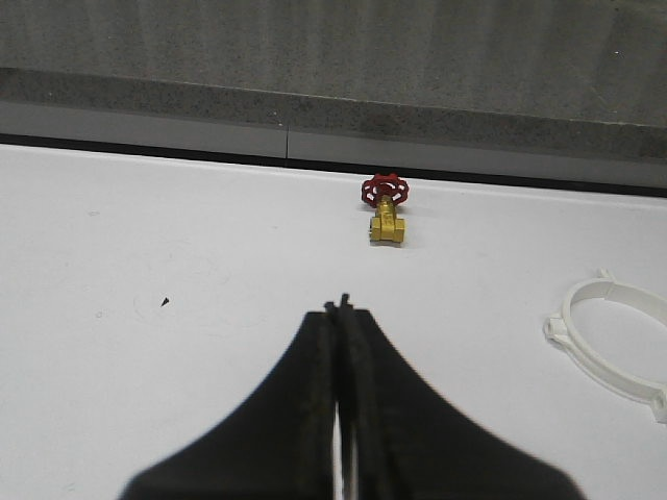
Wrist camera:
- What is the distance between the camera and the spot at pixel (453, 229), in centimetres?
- 55.2 centimetres
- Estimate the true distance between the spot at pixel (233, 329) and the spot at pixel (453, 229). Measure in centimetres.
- 26.2 centimetres
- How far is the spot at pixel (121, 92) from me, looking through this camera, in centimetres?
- 56.7 centimetres
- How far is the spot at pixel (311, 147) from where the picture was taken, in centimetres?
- 60.9 centimetres
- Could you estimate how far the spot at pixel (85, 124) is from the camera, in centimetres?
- 59.8 centimetres
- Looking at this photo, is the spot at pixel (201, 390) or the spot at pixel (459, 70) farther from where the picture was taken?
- The spot at pixel (459, 70)
